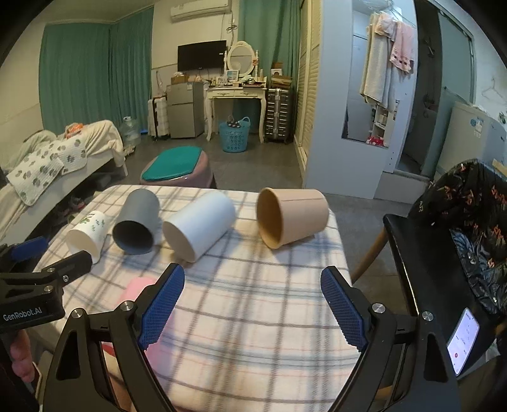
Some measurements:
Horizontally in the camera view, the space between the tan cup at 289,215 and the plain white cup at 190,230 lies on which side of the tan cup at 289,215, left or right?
left
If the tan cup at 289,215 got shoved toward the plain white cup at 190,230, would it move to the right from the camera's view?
no
